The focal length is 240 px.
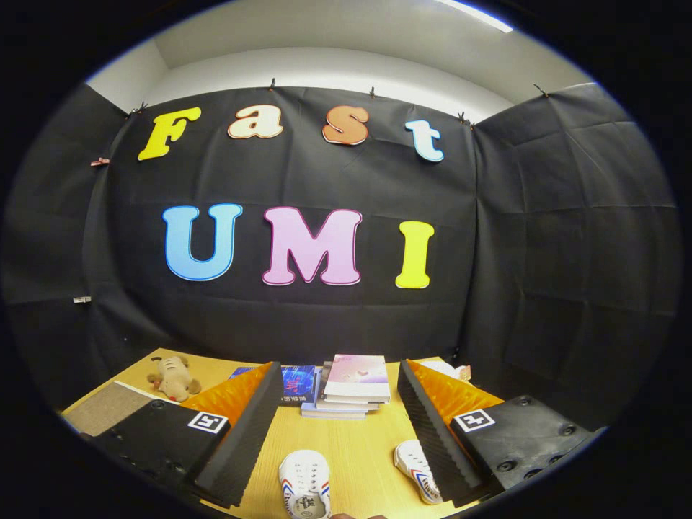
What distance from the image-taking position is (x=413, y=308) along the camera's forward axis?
0.922m

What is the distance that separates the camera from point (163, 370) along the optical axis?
0.467m

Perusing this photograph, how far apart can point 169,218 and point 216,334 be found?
568 millimetres

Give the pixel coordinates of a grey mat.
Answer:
(108, 406)

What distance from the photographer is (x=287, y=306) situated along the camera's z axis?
828mm

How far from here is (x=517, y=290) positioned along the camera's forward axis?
78.7cm

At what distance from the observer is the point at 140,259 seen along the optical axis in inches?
28.74

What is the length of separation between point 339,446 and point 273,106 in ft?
4.575

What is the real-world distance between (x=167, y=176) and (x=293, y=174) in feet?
1.910

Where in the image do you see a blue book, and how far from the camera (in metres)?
(298, 382), 0.533 metres

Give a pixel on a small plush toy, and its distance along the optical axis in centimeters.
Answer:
(173, 379), 44.6 centimeters

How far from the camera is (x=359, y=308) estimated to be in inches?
34.55

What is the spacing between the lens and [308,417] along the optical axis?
450 mm

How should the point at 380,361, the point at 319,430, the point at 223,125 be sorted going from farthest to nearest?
1. the point at 223,125
2. the point at 380,361
3. the point at 319,430

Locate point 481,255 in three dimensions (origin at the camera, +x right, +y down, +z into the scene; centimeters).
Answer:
(61.6, -2.6, 95.8)

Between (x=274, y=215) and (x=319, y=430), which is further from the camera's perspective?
(x=274, y=215)

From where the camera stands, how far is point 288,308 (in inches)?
32.60

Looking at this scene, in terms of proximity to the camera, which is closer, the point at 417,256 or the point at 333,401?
the point at 333,401

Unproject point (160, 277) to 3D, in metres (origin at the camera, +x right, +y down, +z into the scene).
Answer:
(-0.758, 0.076, 0.748)

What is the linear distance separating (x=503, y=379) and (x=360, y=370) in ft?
2.357
